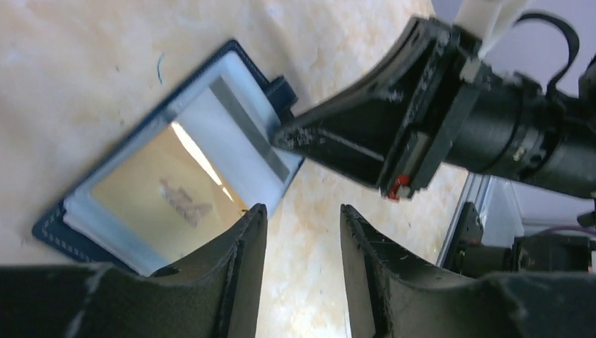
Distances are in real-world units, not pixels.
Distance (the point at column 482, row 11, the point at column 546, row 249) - 312 millimetres
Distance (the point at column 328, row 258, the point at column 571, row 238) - 283 millimetres
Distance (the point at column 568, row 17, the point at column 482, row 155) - 431 millimetres
